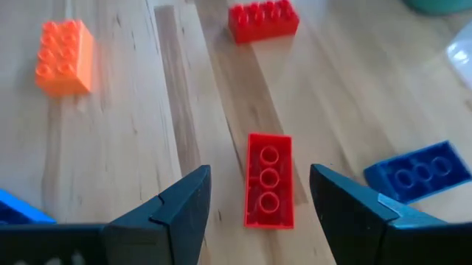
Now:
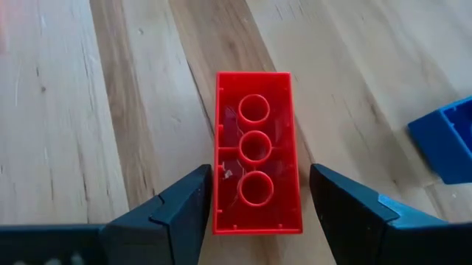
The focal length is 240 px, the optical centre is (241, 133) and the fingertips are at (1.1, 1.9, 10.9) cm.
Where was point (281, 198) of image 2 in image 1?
[283, 209]
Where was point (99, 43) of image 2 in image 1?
[171, 105]
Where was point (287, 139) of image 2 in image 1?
[288, 175]
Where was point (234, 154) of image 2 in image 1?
[257, 182]
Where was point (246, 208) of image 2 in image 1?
[262, 213]
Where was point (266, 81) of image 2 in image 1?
[277, 140]
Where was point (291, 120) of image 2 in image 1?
[291, 165]
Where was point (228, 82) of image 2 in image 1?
[255, 139]
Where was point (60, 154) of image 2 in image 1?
[146, 173]
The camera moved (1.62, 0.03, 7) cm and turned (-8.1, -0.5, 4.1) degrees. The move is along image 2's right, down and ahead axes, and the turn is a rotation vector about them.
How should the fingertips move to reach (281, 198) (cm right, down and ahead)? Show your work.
Same point in image 1: (283, 209)
Lens distortion: small
Without the rotation = (283, 209) rotated by (8.1, 0.5, -4.1) degrees = (288, 170)
Shift in y = 170 - 198 = -28 px
Pixels from centre = 170 - 133 = 37 px
Depth = (focal length * move down - pixels from centre * move ahead) / shift = (240 * 0.03 - 37 * 7) / (-28) = (7.2 - 259) / (-28) = -251.8 / (-28) = 9.0 cm
Right of the camera = (x - centre x) * depth / focal length = (281 - 241) * 9.0 / 240 = 1.5 cm
Down from the camera = (y - centre y) * depth / focal length = (198 - 133) * 9.0 / 240 = 2.4 cm
From the fingertips = (right, down, depth) - fingertips = (1.5, 2.4, 9.0) - (1.1, 1.9, 10.9) = (0.4, 0.5, -1.9) cm
Would closing now pinch that exact spot? yes
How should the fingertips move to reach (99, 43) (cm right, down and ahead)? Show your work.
Same point in image 1: (171, 105)
Lens distortion: small
Without the rotation = (171, 105) rotated by (8.1, 0.5, -4.1) degrees = (168, 75)
Shift in x = 168 - 99 = 69 px
Pixels from centre = 168 - 241 = -73 px
Depth = (focal length * move right - pixels from centre * move ahead) / shift = (240 * 1.62 - (-73) * 7) / 69 = (388.8 - (-511)) / 69 = 899.8 / 69 = 13.0 cm
Right of the camera = (x - centre x) * depth / focal length = (99 - 241) * 13.0 / 240 = -7.7 cm
Down from the camera = (y - centre y) * depth / focal length = (43 - 133) * 13.0 / 240 = -4.9 cm
From the fingertips = (right, down, depth) - fingertips = (-7.7, -4.9, 13.0) - (1.1, 1.9, 10.9) = (-8.8, -6.8, 2.1) cm
Would closing now pinch that exact spot? no
